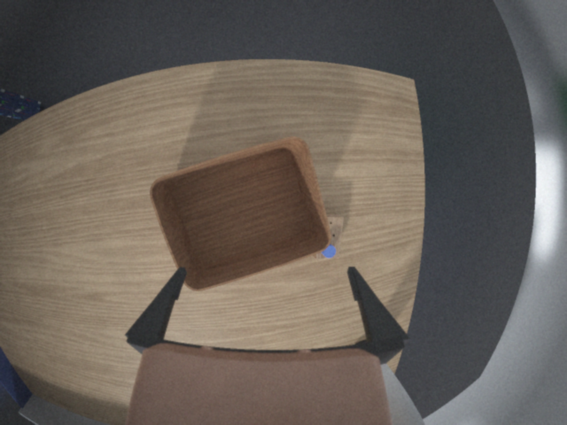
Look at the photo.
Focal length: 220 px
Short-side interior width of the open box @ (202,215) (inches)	6.7
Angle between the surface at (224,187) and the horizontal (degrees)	0
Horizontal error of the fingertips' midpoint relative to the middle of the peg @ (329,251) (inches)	6.6
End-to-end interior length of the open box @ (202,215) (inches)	9.1
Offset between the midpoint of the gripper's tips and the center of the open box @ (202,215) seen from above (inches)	0.4
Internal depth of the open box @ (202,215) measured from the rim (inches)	4.2
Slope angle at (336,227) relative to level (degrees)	1
